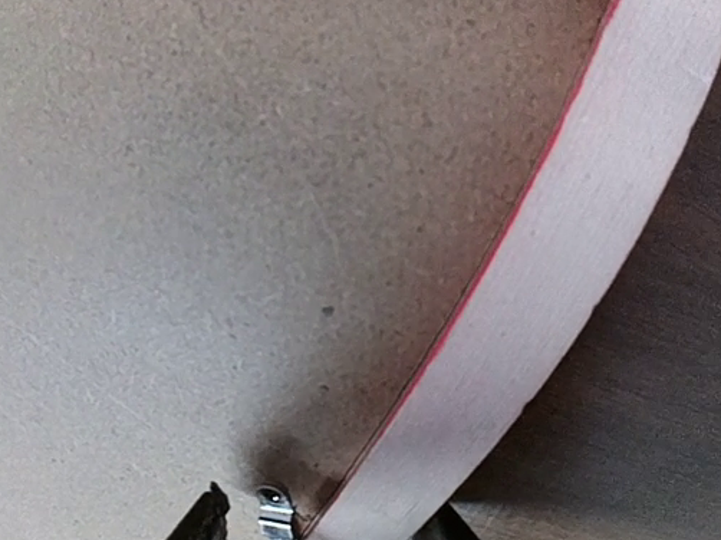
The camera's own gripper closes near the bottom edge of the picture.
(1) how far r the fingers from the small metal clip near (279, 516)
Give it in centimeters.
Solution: 1.0 centimeters in a straight line.
